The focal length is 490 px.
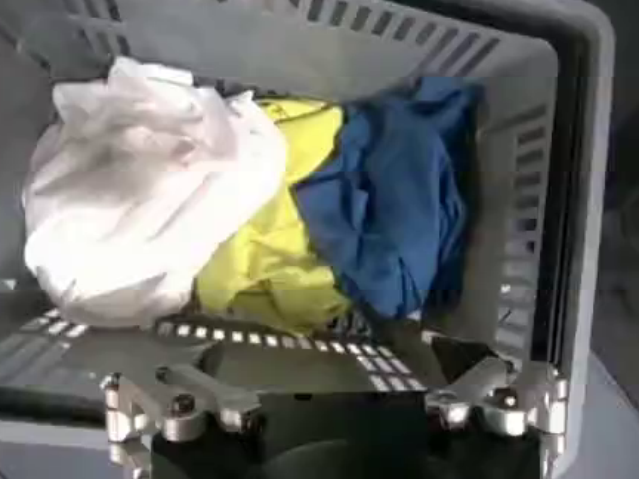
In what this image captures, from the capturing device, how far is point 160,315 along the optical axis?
1.359ft

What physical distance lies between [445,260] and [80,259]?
0.289 meters

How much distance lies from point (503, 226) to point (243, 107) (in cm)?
24.1

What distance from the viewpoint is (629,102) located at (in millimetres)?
560

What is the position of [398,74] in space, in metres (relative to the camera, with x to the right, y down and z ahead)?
(0.066, -0.137, 0.405)

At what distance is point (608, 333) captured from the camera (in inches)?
20.19

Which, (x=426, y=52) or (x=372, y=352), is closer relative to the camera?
(x=426, y=52)

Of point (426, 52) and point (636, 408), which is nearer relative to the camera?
point (426, 52)

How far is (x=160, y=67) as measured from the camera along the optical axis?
0.420 meters

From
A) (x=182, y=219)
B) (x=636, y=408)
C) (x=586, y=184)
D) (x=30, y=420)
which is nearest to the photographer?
(x=30, y=420)

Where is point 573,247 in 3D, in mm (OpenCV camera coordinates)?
(163, 5, 316)

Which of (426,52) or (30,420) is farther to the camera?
(426,52)

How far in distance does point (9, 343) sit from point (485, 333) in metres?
0.341

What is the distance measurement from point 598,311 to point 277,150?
36.5cm

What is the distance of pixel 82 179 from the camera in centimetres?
37.6

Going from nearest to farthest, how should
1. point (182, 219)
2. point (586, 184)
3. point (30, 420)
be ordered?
point (30, 420), point (586, 184), point (182, 219)

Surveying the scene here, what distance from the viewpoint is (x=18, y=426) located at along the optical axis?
248mm

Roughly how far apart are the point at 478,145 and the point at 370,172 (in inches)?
3.65

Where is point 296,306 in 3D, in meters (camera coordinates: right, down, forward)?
(-0.021, 0.062, 0.451)

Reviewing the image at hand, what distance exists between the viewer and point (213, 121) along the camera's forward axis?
412mm

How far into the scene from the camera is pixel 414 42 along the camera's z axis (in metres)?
0.358

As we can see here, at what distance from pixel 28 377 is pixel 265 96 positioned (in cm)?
30.0

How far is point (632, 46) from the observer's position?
56.3cm
